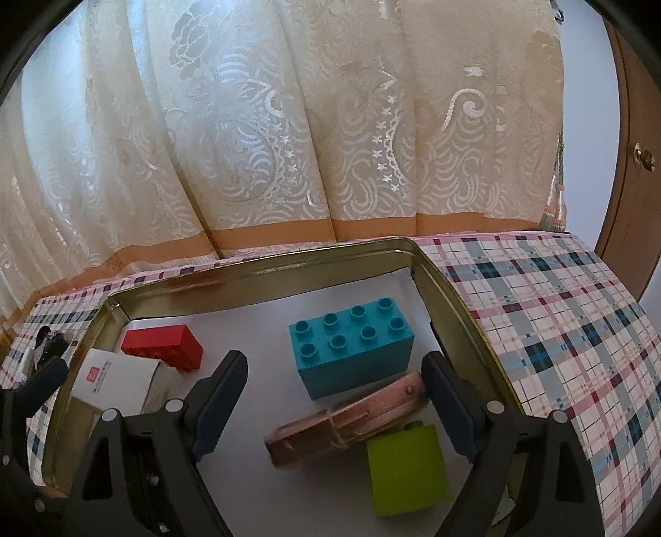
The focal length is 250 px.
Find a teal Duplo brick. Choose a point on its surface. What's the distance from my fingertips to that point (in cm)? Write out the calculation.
Where the fingertips would meet: at (335, 354), depth ≈ 12.9 cm
Teal Duplo brick: at (351, 343), depth ≈ 12.8 cm
Ahead = object depth − fingertip depth = 12.8 − 12.9 = -0.1 cm
Right of the fingertips ≈ 0.8 cm
Down from the fingertips ≈ -0.6 cm
Distance = √(ahead² + right² + down²) = √((-0.1)² + 0.8² + (-0.6)²) = 1.0 cm
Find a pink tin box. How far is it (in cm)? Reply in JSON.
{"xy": [351, 417], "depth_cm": 9.5}
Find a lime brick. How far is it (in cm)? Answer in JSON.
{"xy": [407, 471], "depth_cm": 8.0}
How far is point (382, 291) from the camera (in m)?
0.197
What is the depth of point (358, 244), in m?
0.195
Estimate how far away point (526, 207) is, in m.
0.253
